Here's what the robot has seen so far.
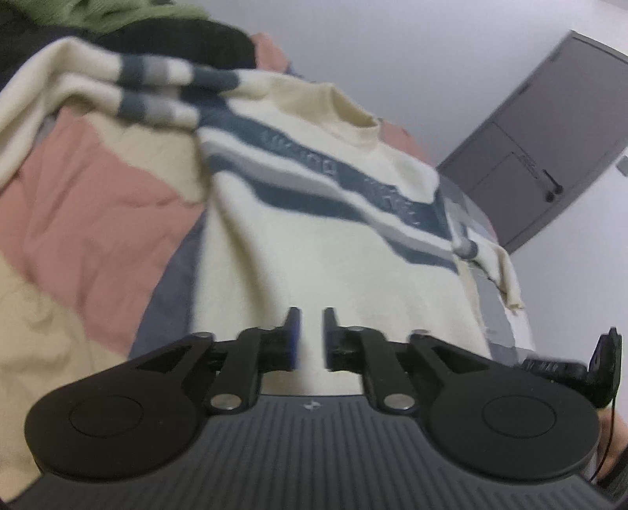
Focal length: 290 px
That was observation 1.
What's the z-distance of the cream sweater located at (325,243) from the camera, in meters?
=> 0.342
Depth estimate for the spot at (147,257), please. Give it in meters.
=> 0.217
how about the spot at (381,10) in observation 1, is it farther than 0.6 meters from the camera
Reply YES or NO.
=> YES
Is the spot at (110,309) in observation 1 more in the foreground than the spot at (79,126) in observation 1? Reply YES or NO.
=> YES
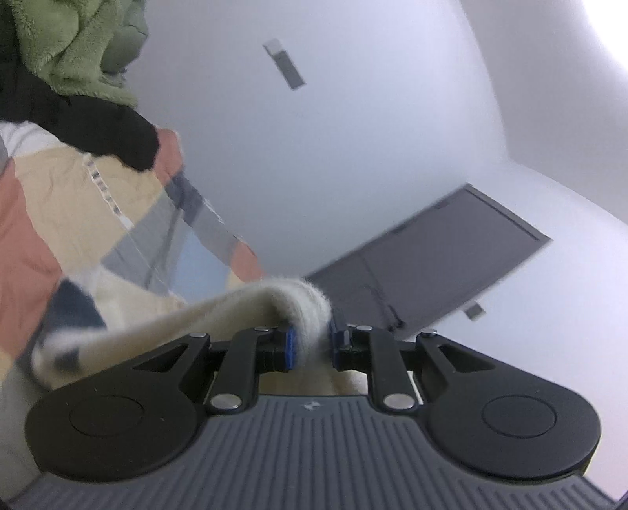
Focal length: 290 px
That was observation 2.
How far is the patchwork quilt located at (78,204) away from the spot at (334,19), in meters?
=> 1.630
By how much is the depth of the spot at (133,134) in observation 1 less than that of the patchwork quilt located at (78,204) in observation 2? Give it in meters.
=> 0.138
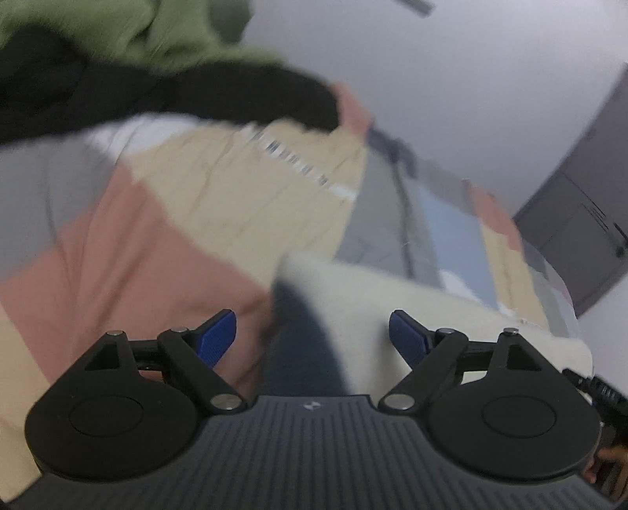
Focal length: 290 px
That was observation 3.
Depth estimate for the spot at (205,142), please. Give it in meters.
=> 0.316
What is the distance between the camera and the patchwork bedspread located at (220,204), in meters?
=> 0.270
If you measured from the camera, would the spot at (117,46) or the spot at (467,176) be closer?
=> spot at (117,46)
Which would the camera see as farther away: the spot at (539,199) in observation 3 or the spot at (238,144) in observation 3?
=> spot at (539,199) in observation 3
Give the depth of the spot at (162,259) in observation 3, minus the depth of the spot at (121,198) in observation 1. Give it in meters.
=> -0.033
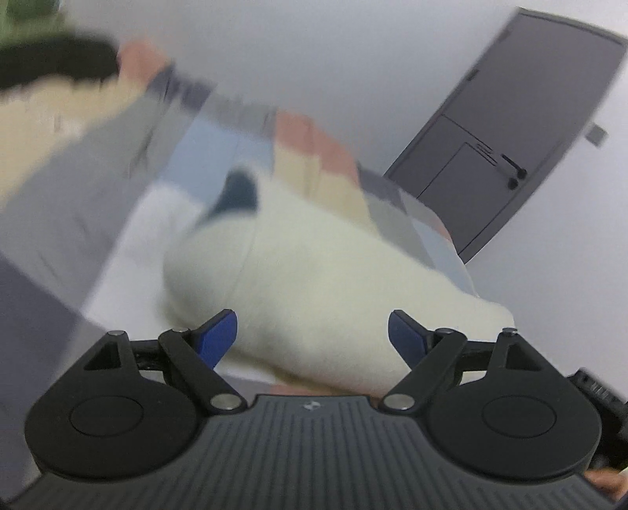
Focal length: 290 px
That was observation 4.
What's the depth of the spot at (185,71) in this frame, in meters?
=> 1.154
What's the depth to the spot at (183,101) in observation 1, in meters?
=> 0.341
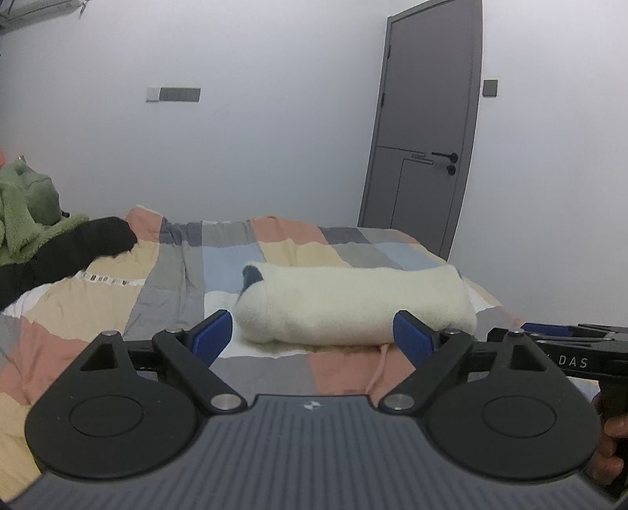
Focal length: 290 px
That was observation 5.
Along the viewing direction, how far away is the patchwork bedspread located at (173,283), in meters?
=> 0.579
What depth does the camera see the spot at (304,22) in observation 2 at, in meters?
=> 1.313
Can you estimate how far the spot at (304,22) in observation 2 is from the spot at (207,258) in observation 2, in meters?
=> 1.425
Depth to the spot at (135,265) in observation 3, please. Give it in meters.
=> 0.177
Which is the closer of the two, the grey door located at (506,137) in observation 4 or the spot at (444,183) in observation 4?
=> grey door located at (506,137) in observation 4
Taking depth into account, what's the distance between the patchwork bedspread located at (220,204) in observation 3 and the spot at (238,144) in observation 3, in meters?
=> 0.118
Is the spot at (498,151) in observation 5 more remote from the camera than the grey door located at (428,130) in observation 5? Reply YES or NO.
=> NO
